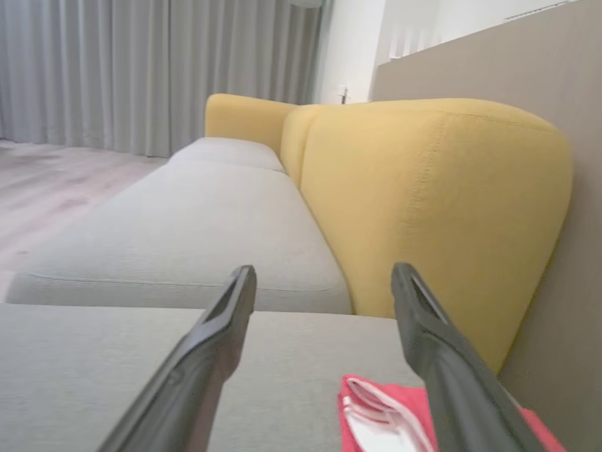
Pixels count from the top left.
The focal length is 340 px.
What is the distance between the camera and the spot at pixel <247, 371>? 31.2 centimeters
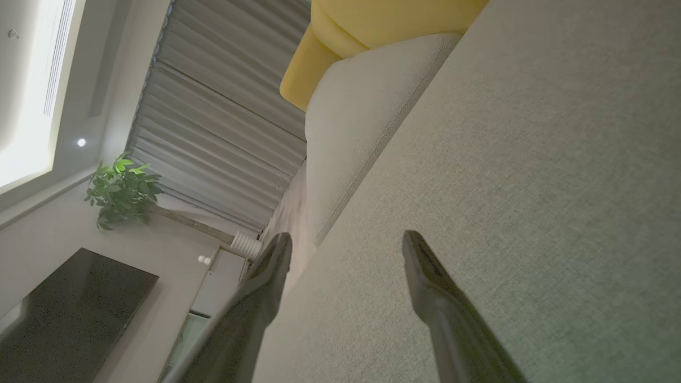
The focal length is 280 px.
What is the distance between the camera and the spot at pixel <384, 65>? 75.1 centimeters
